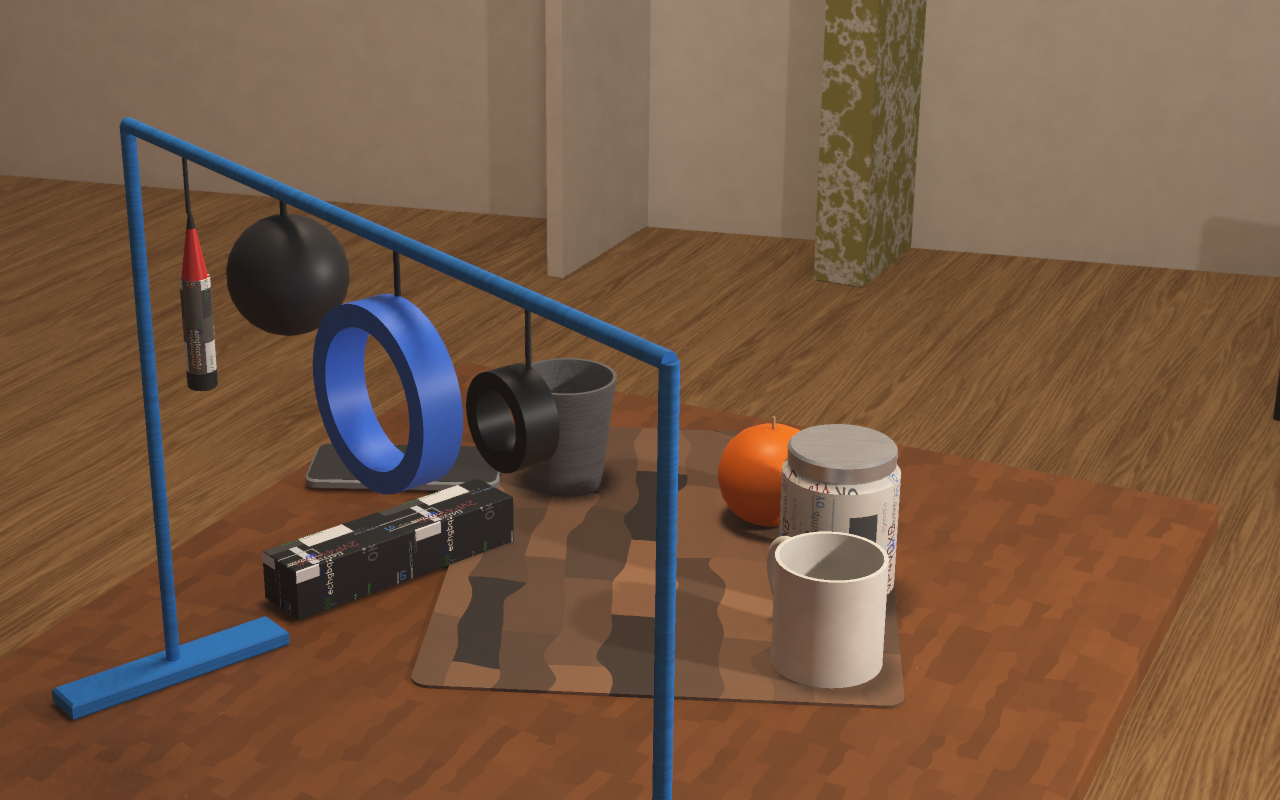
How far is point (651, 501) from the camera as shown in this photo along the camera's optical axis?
5.371ft

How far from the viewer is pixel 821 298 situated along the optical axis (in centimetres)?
422.2

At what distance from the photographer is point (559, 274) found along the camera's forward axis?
431.3cm

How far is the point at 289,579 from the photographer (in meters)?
1.444

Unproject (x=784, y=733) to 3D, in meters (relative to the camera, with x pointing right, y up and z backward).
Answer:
(0.093, -0.214, -1.321)

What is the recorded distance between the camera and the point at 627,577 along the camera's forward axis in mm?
1515

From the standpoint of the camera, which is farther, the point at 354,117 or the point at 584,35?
the point at 354,117

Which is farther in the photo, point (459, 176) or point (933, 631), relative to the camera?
point (459, 176)

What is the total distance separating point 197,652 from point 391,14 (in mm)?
3397

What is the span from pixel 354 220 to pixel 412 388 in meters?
0.103

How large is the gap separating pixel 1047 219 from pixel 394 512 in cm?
314.3

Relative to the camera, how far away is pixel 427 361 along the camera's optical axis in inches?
39.94

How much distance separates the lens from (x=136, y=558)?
10.182 ft

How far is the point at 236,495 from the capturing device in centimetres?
331.4

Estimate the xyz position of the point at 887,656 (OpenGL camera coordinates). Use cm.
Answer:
(16.9, -17.5, -141.0)

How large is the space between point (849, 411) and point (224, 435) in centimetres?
109.4

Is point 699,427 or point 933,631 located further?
point 699,427
